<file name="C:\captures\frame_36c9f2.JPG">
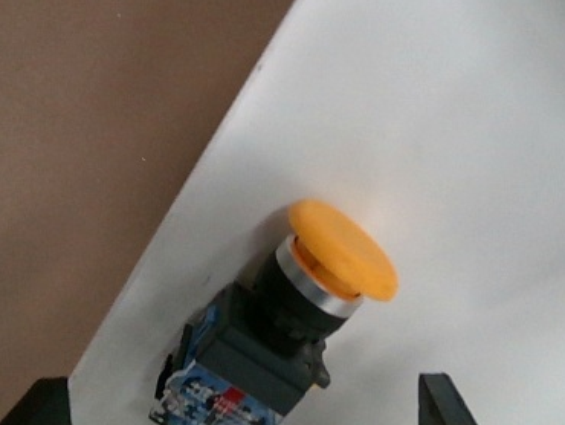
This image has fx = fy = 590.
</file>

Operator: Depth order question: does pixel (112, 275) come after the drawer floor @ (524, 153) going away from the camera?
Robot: yes
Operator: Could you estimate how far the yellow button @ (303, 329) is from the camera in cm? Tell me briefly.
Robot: Its depth is about 19.4 centimeters.
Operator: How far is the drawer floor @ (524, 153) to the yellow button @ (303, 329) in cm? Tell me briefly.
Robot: About 9.2 centimeters apart.
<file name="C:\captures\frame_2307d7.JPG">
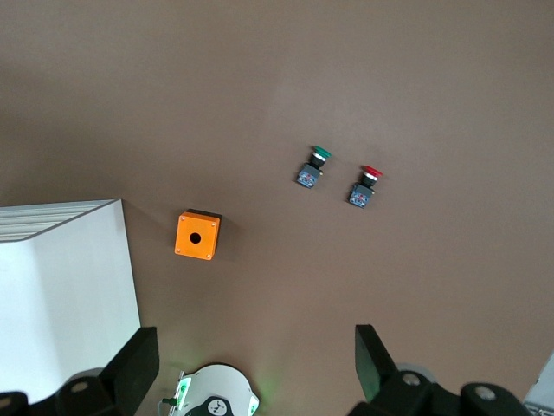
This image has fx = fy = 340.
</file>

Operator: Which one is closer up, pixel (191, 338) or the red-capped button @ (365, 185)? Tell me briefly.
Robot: The red-capped button @ (365, 185) is closest.
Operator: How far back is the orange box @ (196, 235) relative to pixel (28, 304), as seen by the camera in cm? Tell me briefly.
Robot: The orange box @ (196, 235) is 22.7 centimeters farther back.
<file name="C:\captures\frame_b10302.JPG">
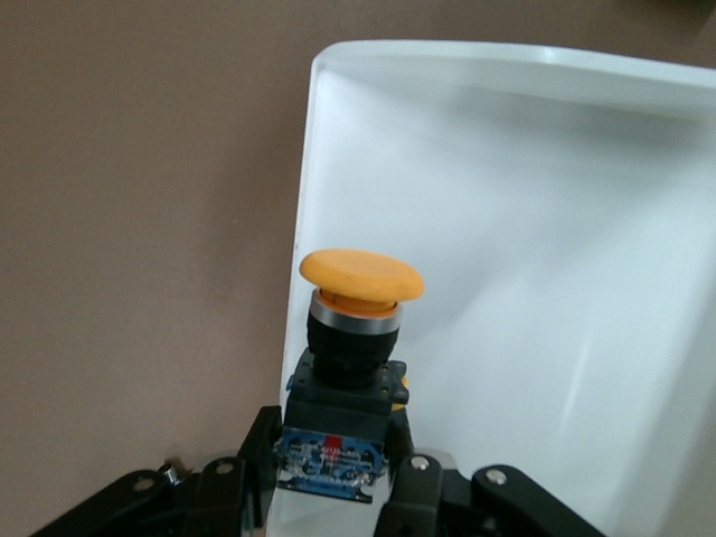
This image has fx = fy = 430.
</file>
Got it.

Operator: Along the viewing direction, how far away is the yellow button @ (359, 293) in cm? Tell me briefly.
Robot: Around 12.8 centimeters.
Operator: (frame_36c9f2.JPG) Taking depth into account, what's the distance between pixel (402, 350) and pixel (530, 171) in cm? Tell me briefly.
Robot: Just about 7.9 centimeters.
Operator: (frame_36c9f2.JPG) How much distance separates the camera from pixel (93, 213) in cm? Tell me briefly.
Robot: Depth: 41.6 centimeters.
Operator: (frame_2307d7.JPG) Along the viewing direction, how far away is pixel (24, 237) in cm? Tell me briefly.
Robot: 43.5 centimeters.
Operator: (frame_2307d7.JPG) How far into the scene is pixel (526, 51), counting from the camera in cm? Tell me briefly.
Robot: The camera is 61.5 centimeters from pixel (526, 51).
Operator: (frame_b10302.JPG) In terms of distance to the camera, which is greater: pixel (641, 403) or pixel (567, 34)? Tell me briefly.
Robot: Pixel (567, 34) is farther.
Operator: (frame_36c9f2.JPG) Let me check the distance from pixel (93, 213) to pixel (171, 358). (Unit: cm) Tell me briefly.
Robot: Looks like 22.8 centimeters.
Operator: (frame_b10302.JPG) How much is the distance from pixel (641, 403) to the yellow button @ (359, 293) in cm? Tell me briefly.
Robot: About 20.7 centimeters.
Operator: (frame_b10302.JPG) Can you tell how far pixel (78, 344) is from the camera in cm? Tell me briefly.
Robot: Around 45.5 centimeters.
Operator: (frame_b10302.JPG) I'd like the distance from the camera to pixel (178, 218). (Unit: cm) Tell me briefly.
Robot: I'd say 41.6 centimeters.
